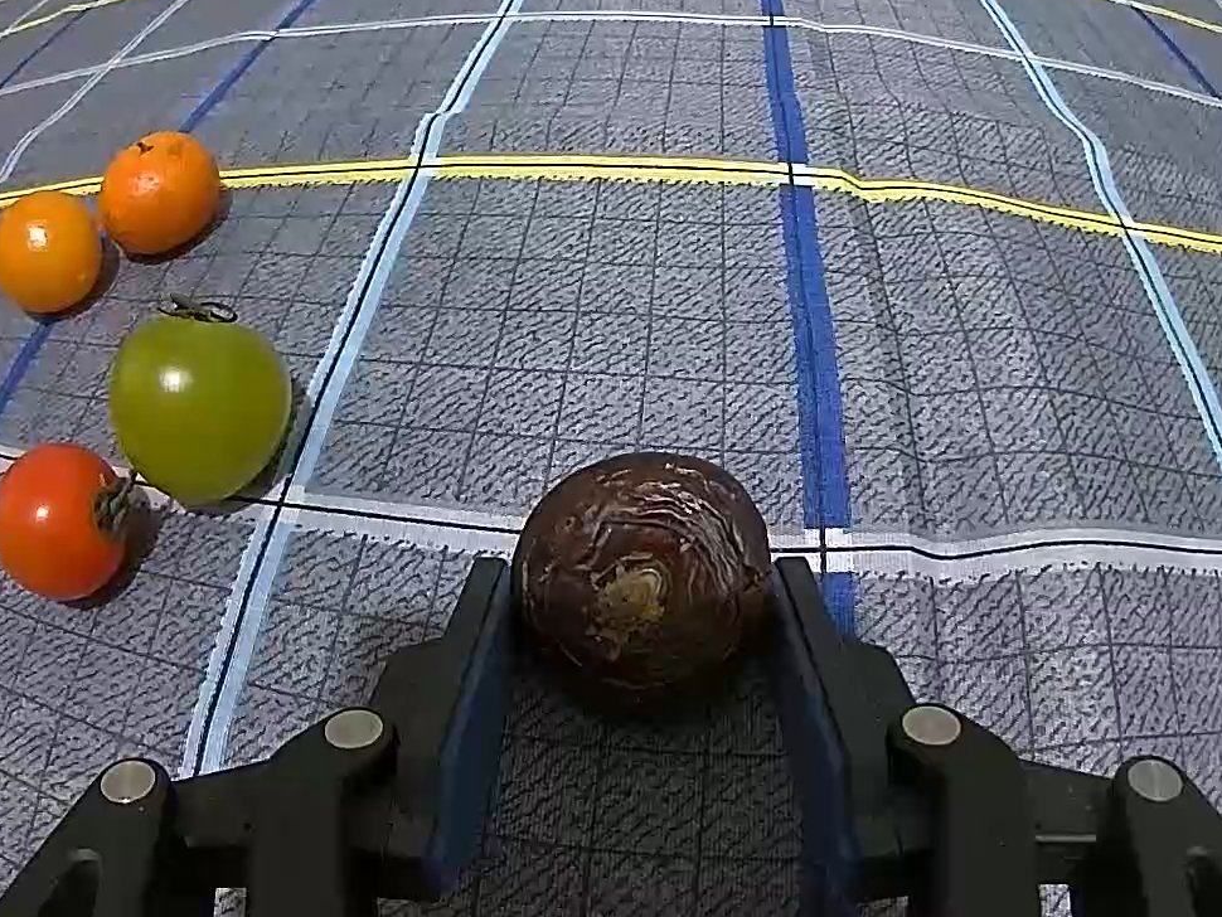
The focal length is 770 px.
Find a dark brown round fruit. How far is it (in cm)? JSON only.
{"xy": [645, 552], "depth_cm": 10.1}
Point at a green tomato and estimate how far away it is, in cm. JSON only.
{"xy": [198, 387], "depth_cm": 12.1}
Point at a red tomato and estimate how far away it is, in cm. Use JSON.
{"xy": [58, 506], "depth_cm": 11.2}
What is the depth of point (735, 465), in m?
0.144
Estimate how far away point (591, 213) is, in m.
0.192
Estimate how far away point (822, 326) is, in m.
0.165
